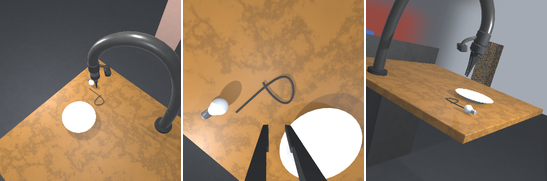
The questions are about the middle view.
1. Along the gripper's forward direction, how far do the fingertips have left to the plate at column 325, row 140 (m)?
Depth-wise, along the approach, the plate at column 325, row 140 lies in front of the fingers by 0.119 m.
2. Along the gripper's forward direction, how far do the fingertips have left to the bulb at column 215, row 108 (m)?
Depth-wise, along the approach, the bulb at column 215, row 108 lies in front of the fingers by 0.082 m.
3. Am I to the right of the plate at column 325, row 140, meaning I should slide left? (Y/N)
N.
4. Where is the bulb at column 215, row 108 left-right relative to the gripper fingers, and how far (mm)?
The left/right displacement of the bulb at column 215, row 108 relative to the tool tip is 101 mm to the left.
